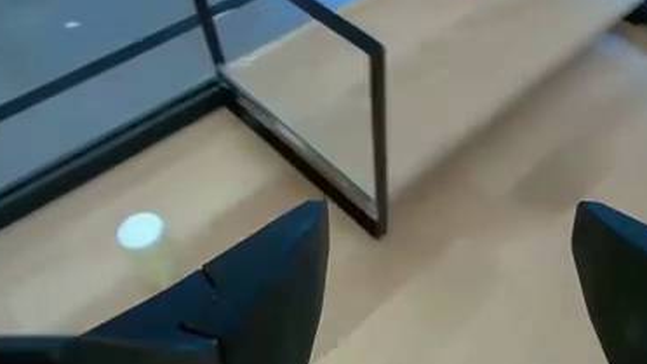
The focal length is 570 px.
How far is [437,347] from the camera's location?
0.373 metres

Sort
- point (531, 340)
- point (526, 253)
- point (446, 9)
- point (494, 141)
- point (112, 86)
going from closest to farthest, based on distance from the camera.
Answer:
1. point (531, 340)
2. point (526, 253)
3. point (494, 141)
4. point (446, 9)
5. point (112, 86)

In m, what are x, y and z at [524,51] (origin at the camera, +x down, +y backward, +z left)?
(-0.119, -0.488, -0.183)

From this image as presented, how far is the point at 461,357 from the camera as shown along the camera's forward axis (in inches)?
14.45

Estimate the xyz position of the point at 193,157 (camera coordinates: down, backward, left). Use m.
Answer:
(-0.021, -0.492, 0.107)

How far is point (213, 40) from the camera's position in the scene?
18.48 inches

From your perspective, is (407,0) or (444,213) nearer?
(444,213)

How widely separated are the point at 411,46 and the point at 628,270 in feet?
1.458

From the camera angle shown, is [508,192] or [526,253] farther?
[508,192]

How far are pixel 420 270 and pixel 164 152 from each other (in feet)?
0.787

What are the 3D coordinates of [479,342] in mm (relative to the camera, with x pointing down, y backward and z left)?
(106, -372, -104)

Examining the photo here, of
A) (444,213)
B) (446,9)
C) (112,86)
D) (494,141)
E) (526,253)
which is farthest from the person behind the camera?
(112,86)

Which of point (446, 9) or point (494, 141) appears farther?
point (446, 9)

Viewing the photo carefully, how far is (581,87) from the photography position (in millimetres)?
516

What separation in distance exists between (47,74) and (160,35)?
368 mm

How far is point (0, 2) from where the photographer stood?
2.171m

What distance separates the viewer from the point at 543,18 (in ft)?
1.696

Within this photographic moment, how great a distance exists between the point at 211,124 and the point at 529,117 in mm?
288

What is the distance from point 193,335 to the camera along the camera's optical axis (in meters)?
0.064

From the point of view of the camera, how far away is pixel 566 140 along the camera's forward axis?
476 mm

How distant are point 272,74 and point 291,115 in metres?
0.054

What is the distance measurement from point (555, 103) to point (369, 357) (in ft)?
0.971

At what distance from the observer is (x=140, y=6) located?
211.9cm
